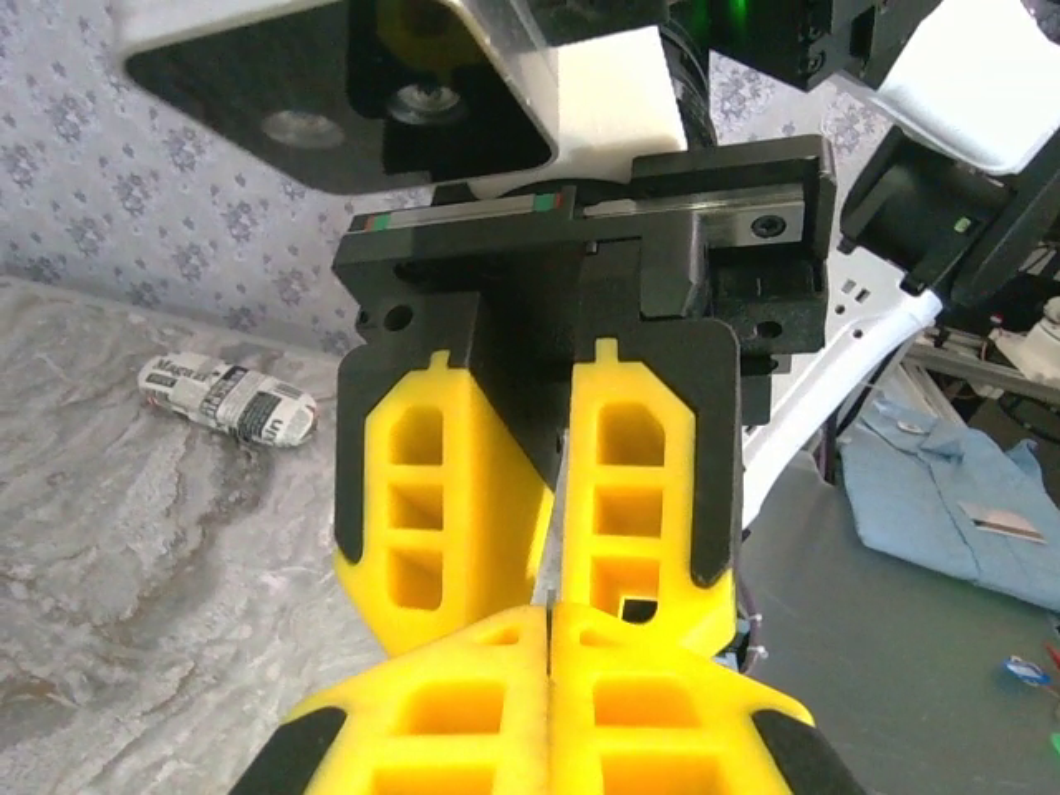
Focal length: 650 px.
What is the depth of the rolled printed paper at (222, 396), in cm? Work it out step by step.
Actual span ~ 16.5 cm
Edges: (140, 367), (314, 428)
Apparent span = sqrt((314 - 140)**2 + (428 - 367)**2) = 184 px
Depth = focal length * actual span / apparent span = 650 * 16.5 / 184 = 58.3 cm
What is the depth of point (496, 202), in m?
0.13
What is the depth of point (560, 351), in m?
0.14
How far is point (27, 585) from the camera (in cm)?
43.6
